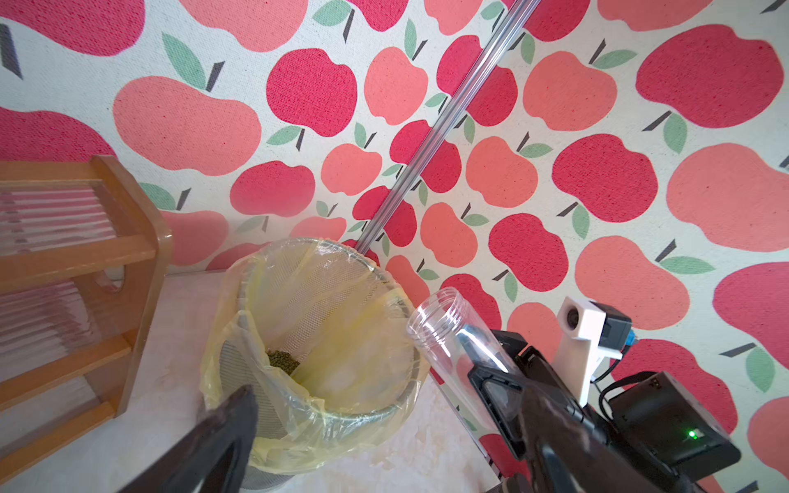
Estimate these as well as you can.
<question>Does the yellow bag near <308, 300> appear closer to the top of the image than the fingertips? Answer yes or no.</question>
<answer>Yes.</answer>
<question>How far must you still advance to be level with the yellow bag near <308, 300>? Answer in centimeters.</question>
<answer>~29.9 centimeters.</answer>
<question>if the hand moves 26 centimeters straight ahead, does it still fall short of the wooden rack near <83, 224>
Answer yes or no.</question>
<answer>No.</answer>
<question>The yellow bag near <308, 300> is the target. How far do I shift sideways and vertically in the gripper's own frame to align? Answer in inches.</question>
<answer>Left: 5.2 inches and down: 7.7 inches.</answer>
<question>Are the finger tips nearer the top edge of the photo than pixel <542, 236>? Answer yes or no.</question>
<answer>No.</answer>
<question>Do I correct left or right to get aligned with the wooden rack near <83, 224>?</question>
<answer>Left.</answer>
